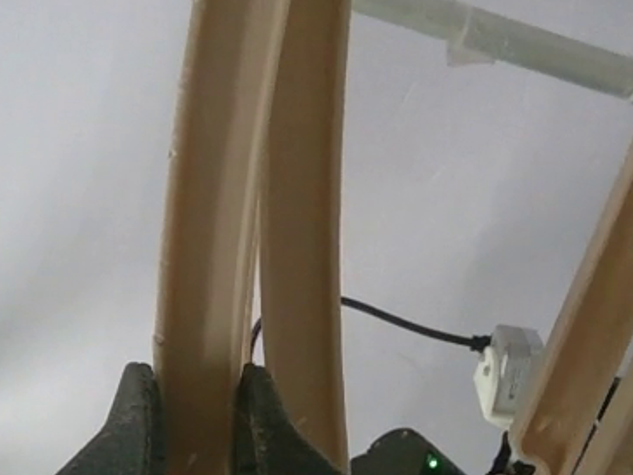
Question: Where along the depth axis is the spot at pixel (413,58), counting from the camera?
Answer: About 805 millimetres

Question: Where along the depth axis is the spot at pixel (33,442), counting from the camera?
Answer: About 958 millimetres

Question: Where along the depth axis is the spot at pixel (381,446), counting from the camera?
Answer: About 477 millimetres

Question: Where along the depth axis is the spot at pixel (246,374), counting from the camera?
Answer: About 123 millimetres

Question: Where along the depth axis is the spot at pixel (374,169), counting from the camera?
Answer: About 840 millimetres

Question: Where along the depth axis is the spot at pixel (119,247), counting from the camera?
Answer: About 875 millimetres

